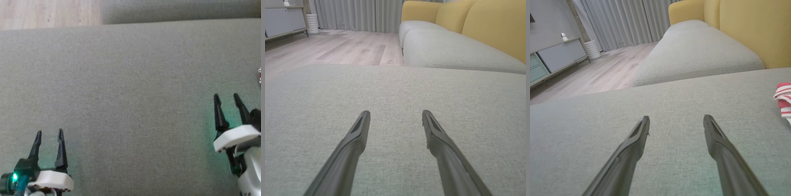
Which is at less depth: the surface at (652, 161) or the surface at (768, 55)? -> the surface at (652, 161)
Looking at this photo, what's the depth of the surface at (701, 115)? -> 21.3 cm
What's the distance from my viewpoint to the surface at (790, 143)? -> 13.9 cm
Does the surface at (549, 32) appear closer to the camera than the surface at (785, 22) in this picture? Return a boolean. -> false
